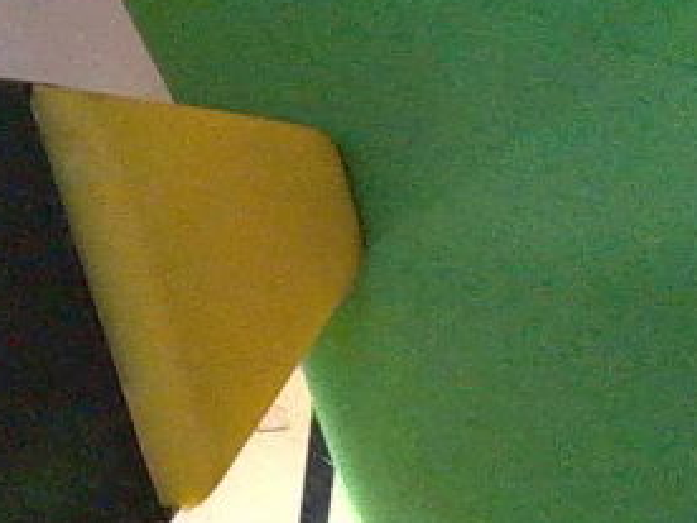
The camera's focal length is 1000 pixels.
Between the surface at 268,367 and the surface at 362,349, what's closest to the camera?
The surface at 268,367 is nearer.
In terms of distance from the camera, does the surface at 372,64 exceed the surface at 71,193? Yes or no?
Yes.
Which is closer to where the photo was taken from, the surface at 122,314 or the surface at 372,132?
The surface at 122,314 is closer to the camera.
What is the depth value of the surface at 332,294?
I'd say 9.9 centimetres.
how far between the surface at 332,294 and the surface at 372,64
Roughly 2.3 centimetres.
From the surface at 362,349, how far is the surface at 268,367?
Best guess: 2.2 centimetres.
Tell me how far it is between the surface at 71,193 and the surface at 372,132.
It comes to 3.9 centimetres.
